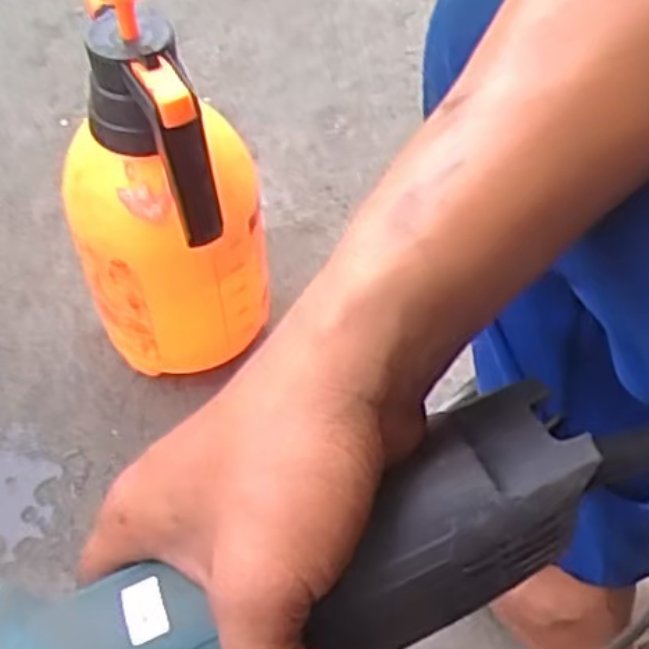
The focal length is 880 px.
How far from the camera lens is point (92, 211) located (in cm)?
57.6

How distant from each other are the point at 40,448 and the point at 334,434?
0.501 metres

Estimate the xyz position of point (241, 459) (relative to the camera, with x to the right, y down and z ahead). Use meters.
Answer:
(-0.022, 0.035, 0.232)

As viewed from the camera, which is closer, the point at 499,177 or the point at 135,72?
the point at 499,177

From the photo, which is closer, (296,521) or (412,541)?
(296,521)

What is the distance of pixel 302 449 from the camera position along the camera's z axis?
227 millimetres

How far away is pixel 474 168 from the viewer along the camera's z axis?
9.28 inches

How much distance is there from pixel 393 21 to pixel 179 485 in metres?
0.827

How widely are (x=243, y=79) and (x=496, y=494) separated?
703 millimetres

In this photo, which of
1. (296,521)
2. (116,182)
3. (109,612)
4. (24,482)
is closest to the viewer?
(296,521)

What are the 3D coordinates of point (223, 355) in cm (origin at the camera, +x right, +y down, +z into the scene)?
(-8.0, 2.4, 69.6)

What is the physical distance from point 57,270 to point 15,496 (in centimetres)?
20.4

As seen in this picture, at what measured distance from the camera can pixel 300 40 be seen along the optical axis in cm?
94.9

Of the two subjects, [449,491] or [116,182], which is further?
[116,182]

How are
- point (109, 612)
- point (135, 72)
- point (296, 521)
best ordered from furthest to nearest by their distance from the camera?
point (135, 72) → point (109, 612) → point (296, 521)

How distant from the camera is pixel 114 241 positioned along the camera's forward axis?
0.578 metres

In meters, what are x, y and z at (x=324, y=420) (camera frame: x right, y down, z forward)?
(0.000, 0.025, 0.230)

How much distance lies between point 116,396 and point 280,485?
49.7cm

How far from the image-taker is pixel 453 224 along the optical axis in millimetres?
235

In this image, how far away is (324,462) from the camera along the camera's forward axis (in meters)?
0.227

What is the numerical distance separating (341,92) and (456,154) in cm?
69.7

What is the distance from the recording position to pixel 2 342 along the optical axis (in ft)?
2.403

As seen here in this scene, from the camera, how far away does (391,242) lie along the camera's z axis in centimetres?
23.5
